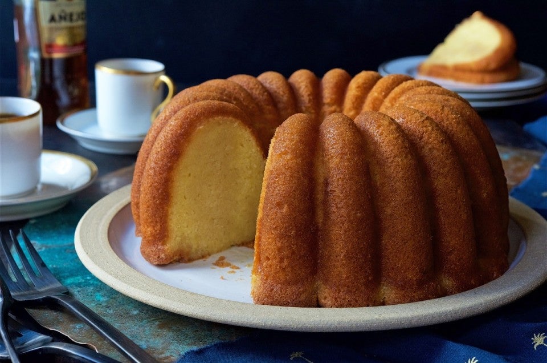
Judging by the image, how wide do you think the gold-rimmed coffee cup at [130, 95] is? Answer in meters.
Around 0.068 meters across.
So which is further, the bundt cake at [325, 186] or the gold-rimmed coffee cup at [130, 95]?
It's the gold-rimmed coffee cup.
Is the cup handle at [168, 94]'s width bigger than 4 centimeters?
No.
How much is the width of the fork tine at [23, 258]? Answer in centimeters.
Somewhere near 0.4 centimeters.
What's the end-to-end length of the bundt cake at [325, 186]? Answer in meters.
around 0.239 meters
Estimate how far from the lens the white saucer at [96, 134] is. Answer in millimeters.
The white saucer at [96, 134] sits about 959 millimeters away.
